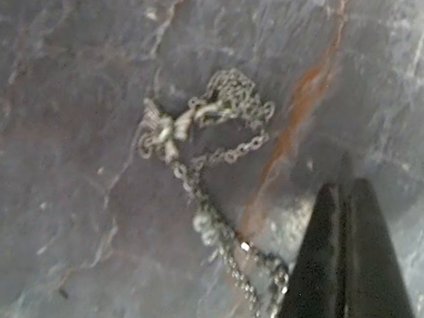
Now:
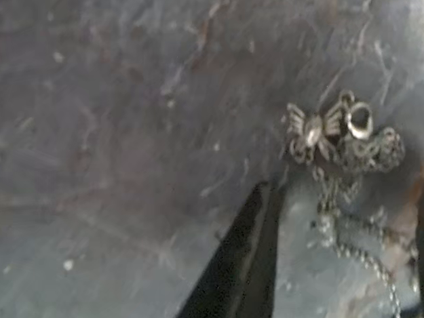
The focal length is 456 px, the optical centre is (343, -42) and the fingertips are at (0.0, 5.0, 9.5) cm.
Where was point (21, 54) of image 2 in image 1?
out of view
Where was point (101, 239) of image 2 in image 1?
out of view
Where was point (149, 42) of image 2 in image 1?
out of view
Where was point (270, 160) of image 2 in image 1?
[96, 211]
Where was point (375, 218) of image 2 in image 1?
[214, 257]
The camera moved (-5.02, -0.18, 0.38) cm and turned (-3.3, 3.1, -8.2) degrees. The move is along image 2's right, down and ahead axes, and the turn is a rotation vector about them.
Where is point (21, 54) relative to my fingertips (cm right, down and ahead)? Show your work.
Same point in image 1: out of view, so can't triangulate
Depth by eye ≈ 8.6 cm
Right of the camera = (x − centre x) × depth / focal length = (21 − 343) × 8.6 / 456 = -6.1 cm
Down from the camera = (y − centre y) × depth / focal length = (54 − (-42)) × 8.6 / 456 = 1.8 cm
Offset = (right, down, depth) − fingertips = (-6.1, 1.8, 8.6) − (0.0, 5.0, 9.5) = (-6.1, -3.2, -0.9) cm
Between the fingers? no
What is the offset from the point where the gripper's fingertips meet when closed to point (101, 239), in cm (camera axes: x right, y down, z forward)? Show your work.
Same point in image 1: out of view, so can't triangulate
Depth by eye ≈ 9.6 cm
Right of the camera ≈ -5.1 cm
Down from the camera ≈ 5.6 cm
Offset = (right, down, depth) − fingertips = (-5.1, 5.6, 9.6) − (0.0, 5.0, 9.5) = (-5.1, 0.6, 0.1) cm
Between the fingers? no
